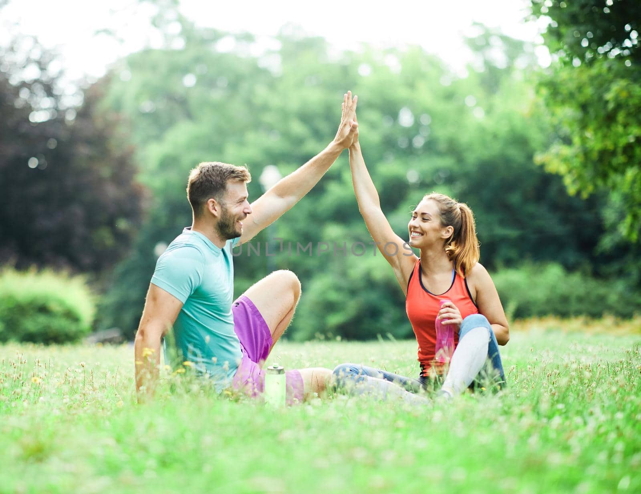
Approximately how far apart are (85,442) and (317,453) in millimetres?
1149

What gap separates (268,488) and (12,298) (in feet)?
40.3

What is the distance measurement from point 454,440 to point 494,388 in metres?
1.52

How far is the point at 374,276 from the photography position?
70.2 ft

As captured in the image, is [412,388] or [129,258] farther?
[129,258]

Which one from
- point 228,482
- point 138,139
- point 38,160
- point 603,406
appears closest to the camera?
point 228,482

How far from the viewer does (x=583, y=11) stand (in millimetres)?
8531

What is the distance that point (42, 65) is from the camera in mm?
22062

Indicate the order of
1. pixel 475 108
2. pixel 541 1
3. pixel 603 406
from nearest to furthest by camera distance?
pixel 603 406
pixel 541 1
pixel 475 108

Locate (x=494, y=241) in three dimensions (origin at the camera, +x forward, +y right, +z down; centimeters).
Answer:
(2444, 706, -22)

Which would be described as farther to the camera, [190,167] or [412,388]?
[190,167]

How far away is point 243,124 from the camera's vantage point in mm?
31500

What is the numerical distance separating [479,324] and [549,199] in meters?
22.3

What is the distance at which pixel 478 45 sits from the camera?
107ft

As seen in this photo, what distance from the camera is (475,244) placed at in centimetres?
505

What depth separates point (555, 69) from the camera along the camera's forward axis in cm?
1174

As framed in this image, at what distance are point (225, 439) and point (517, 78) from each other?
2760 cm

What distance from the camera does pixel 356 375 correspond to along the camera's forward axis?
434cm

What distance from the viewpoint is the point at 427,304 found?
476 cm

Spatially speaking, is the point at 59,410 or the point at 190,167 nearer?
the point at 59,410

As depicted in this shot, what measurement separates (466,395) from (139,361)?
2.06 m

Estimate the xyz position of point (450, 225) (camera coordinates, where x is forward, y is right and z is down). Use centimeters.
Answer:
(506, 109, -18)

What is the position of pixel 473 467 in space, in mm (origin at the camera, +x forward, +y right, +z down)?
(2574, 653, 940)
